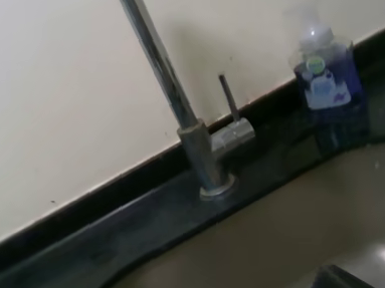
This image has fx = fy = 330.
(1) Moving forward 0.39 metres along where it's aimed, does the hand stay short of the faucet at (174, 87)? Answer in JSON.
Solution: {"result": false}
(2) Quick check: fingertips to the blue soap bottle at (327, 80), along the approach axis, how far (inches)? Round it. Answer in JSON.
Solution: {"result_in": 14}
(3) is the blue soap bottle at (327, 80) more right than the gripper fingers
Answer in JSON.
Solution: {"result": true}
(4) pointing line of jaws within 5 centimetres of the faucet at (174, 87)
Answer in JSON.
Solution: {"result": false}
